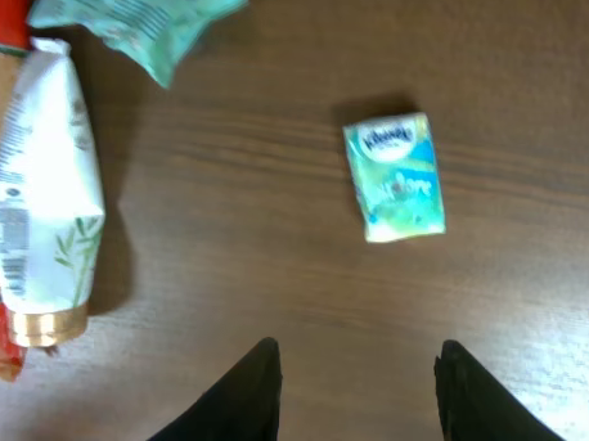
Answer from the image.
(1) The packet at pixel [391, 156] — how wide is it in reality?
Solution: roughly 2.0 in
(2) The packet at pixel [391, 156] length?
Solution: roughly 2.9 in
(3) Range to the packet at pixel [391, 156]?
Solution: roughly 10.1 in
